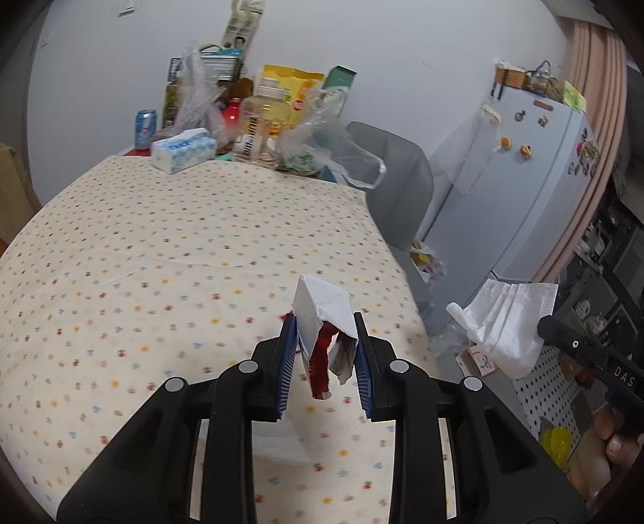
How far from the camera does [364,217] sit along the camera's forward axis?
0.525m

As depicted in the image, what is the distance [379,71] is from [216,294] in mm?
1051

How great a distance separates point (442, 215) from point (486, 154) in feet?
1.437

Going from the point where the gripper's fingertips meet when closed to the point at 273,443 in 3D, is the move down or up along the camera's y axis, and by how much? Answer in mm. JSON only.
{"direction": "down", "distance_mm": 113}

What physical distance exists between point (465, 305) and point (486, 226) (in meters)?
0.389

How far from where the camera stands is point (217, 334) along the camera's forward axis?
0.219 metres

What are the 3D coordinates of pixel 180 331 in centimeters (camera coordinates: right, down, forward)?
(-13.7, 7.1, 20.6)

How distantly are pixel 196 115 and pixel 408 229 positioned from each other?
93.3 centimetres

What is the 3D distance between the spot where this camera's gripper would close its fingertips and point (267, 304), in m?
0.150

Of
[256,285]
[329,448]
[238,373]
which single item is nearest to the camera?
[238,373]

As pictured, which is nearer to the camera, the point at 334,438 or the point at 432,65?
the point at 334,438

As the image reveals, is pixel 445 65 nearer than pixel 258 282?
No

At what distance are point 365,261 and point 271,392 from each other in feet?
1.106

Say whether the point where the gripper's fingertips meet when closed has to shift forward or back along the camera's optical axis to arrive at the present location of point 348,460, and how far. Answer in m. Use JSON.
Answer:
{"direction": "forward", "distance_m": 0.026}

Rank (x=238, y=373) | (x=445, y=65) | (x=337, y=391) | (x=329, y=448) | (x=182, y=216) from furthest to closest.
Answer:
(x=445, y=65) → (x=182, y=216) → (x=337, y=391) → (x=329, y=448) → (x=238, y=373)

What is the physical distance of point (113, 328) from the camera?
17.4cm

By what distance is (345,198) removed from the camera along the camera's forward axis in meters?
0.570

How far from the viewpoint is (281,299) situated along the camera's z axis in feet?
0.918

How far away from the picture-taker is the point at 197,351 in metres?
0.197

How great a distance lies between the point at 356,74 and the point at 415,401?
1.014 metres

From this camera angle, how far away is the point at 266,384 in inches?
2.84

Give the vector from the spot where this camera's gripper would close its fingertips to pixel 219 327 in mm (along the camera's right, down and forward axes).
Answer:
(-102, 34, 95)

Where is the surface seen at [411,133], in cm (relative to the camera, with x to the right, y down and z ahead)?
(41.7, -58.1, 99.4)

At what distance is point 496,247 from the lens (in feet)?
2.952

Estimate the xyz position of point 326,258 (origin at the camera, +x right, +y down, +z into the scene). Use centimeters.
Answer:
(0.7, 0.0, 36.8)

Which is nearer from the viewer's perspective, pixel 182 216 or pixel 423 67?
pixel 182 216

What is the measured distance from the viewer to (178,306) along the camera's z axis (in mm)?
225
